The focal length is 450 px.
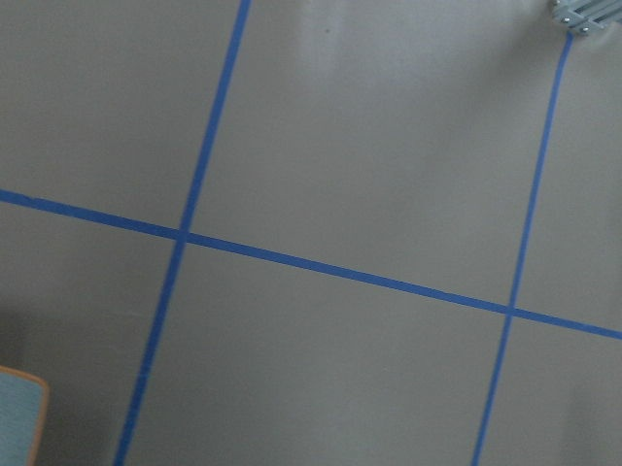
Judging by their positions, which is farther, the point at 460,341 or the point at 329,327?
the point at 460,341

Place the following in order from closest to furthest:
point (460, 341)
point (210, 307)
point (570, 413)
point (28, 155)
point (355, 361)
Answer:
point (28, 155) < point (210, 307) < point (355, 361) < point (460, 341) < point (570, 413)

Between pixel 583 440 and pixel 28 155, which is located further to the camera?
pixel 583 440

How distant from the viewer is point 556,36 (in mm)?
511

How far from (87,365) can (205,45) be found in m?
0.312

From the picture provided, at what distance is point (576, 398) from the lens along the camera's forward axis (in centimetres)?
69.5

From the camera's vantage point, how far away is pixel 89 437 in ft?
1.419

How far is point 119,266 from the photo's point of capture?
41.0cm

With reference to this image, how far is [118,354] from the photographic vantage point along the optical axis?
431mm

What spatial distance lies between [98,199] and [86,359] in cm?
15.3

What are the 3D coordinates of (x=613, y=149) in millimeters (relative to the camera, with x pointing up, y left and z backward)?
(111, -397, -589)

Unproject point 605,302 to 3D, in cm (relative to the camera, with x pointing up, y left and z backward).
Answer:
(-10.0, -43.5, -66.3)

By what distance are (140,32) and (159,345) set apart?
28.4 centimetres

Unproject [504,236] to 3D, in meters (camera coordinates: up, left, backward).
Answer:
(-0.002, -0.242, -0.561)

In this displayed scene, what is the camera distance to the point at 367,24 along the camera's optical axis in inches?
17.05

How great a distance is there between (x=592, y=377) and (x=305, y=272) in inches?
20.70

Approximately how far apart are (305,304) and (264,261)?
0.070m

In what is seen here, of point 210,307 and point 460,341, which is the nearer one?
point 210,307

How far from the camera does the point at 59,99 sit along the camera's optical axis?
0.361 m

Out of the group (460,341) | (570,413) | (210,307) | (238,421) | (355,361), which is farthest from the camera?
(570,413)

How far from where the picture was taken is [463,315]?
1.871 feet

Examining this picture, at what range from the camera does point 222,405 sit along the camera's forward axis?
0.483m

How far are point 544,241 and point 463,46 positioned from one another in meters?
0.277
